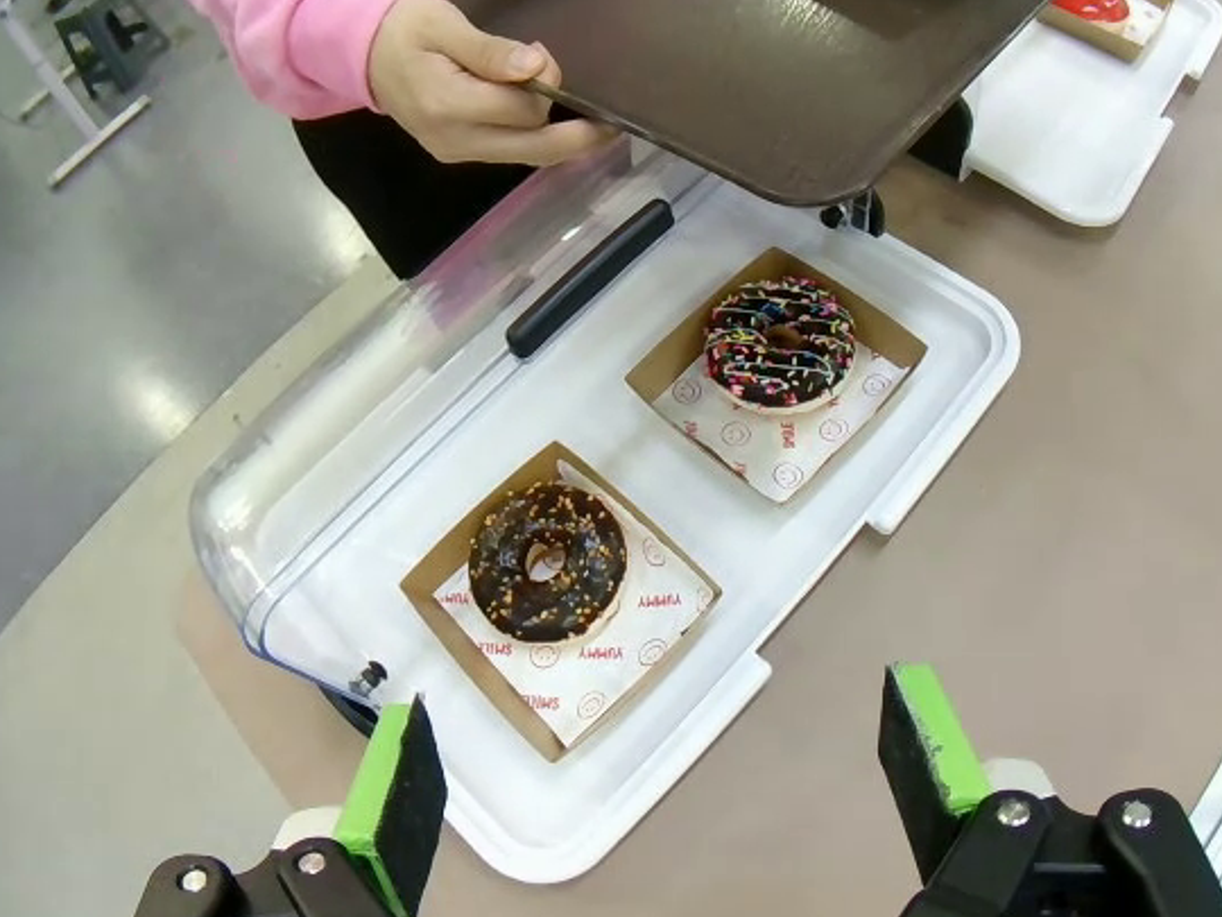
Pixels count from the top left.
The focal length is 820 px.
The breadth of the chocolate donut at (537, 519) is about 9 centimeters.
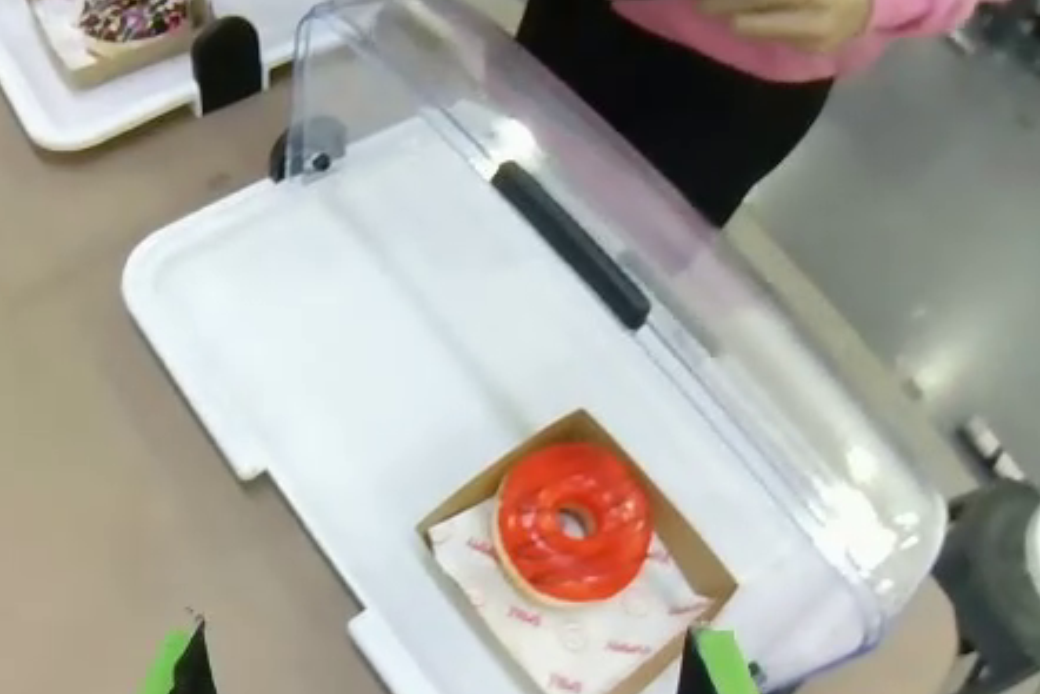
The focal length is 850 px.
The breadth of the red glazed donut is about 9 centimeters.
